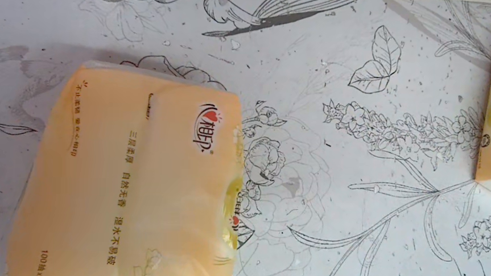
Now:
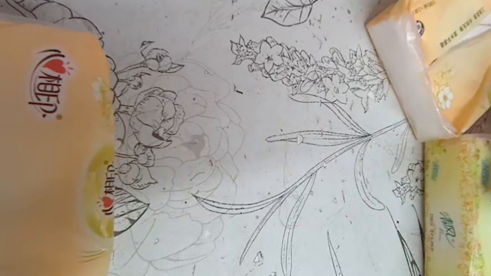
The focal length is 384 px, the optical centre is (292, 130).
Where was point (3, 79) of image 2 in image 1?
[177, 123]
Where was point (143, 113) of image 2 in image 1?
[254, 157]
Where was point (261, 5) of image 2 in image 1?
[348, 76]
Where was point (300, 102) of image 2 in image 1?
[378, 157]
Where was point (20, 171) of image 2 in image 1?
[183, 189]
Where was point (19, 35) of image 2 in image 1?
[188, 93]
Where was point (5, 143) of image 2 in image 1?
[176, 168]
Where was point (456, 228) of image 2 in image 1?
moved
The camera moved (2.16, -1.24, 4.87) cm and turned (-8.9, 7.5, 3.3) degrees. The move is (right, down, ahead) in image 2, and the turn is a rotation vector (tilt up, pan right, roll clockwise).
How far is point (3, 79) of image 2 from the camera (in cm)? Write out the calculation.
Same point in image 1: (177, 123)
Lens distortion: small
Corrected for the turn = (177, 123) rotated by (8.9, -7.5, -3.3) degrees = (115, 69)
Shift in x = 115 - 3 = 112 px
Pixels from centre = 115 - 292 = -177 px
Depth = (focal length * move right - pixels from centre * move ahead) / shift = (384 * 2.16 - (-177) * 4.87) / 112 = (829.44 - (-861.99)) / 112 = 1691.43 / 112 = 15.1 cm
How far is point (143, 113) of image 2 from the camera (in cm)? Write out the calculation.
Same point in image 1: (254, 157)
Lens distortion: small
Corrected for the turn = (254, 157) rotated by (8.9, -7.5, -3.3) degrees = (202, 101)
Shift in x = 202 - 143 = 59 px
Pixels from centre = 202 - 292 = -90 px
Depth = (focal length * move right - pixels from centre * move ahead) / shift = (384 * 2.16 - (-90) * 4.87) / 59 = (829.44 - (-438.3)) / 59 = 1267.74 / 59 = 21.5 cm
